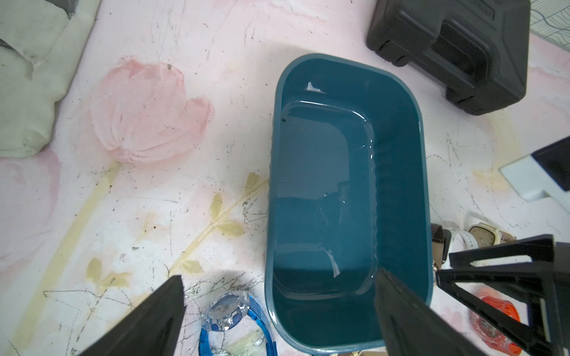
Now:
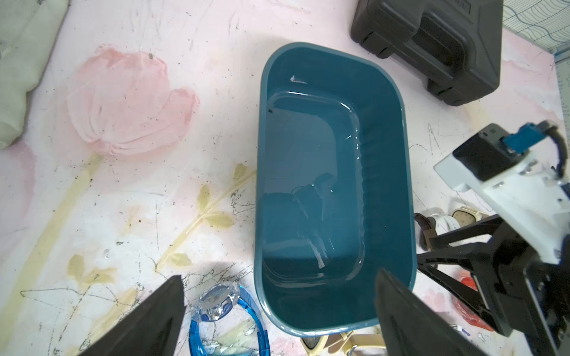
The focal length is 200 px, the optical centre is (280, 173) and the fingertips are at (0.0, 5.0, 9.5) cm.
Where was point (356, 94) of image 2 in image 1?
[371, 104]
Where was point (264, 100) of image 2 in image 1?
[278, 109]
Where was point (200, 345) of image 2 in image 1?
[209, 353]
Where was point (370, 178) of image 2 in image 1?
[385, 189]
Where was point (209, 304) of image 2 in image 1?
[219, 314]
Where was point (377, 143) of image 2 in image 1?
[392, 153]
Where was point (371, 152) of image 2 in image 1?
[385, 162]
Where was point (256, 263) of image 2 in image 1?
[266, 272]
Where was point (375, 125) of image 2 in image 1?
[391, 135]
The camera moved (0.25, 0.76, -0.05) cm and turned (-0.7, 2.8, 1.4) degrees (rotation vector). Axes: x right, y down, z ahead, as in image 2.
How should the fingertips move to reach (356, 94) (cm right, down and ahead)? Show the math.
Same point in image 1: (371, 104)
Lens distortion: small
Corrected for the turn = (371, 104) rotated by (0.7, -2.8, -1.4) degrees = (358, 101)
Disparity in y = 101 - 94 = 7 px, too small to triangulate
Depth ≈ 26.1 cm
Right of the camera ≈ 9.9 cm
Down from the camera ≈ -9.7 cm
Offset = (right, down, depth) - fingertips = (9.9, -9.7, 26.1) - (0.0, 5.0, 9.5) = (9.9, -14.7, 16.6) cm
Between the fingers? no
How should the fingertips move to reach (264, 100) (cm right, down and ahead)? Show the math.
Same point in image 1: (278, 109)
Lens distortion: small
Corrected for the turn = (278, 109) rotated by (0.7, -2.8, -1.4) degrees = (267, 106)
Disparity in y = 106 - 100 = 6 px, too small to triangulate
Depth ≈ 17.2 cm
Right of the camera ≈ -1.4 cm
Down from the camera ≈ -5.9 cm
Offset = (right, down, depth) - fingertips = (-1.4, -5.9, 17.2) - (0.0, 5.0, 9.5) = (-1.4, -10.9, 7.7) cm
Between the fingers? no
